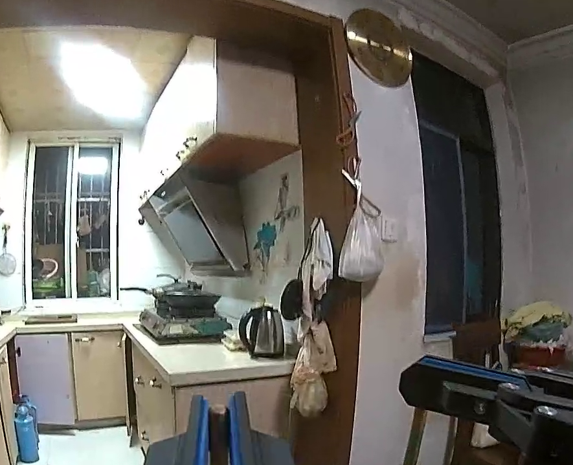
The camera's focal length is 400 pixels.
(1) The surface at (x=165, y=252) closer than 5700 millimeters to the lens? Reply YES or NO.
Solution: YES
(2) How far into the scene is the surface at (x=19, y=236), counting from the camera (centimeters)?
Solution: That's 256.0 centimeters.
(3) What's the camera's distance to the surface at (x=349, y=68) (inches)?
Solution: About 55.6 inches from the camera.
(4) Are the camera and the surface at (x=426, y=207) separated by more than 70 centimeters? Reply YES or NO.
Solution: YES
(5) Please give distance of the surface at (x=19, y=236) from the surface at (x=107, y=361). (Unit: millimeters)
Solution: I get 1232 millimeters.
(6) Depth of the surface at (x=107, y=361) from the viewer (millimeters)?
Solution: The surface at (x=107, y=361) sits about 2372 millimeters away.
